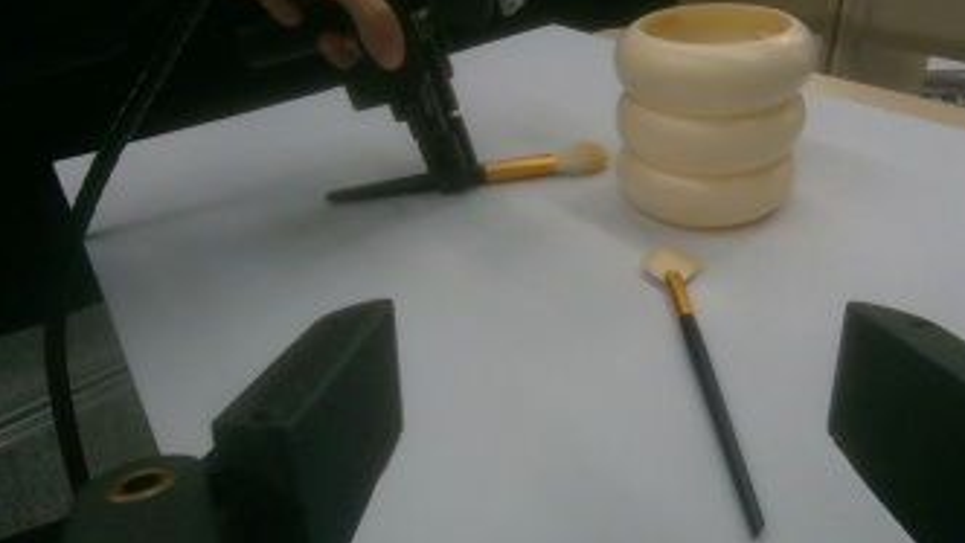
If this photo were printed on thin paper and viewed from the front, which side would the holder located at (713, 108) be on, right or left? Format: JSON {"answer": "right"}
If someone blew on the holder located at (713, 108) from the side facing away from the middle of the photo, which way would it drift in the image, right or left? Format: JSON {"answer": "left"}
